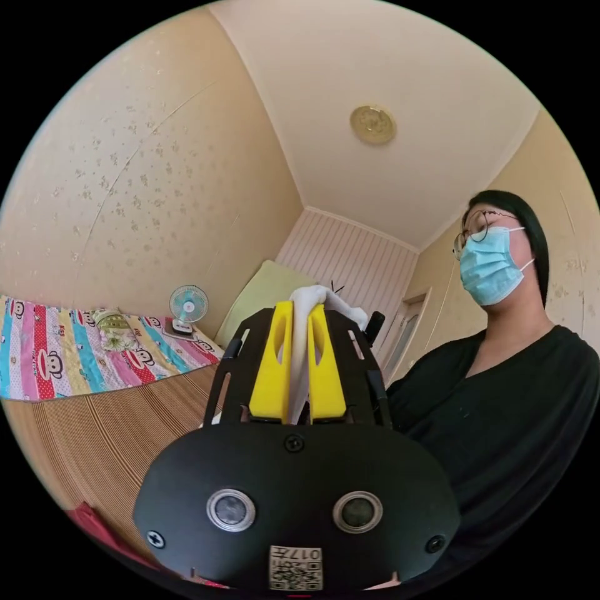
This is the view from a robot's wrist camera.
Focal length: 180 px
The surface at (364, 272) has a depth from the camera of 10.4 feet.
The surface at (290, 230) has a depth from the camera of 11.4 feet.
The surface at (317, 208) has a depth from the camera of 11.2 feet.
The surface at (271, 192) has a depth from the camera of 8.0 feet.
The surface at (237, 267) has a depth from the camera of 8.5 feet.
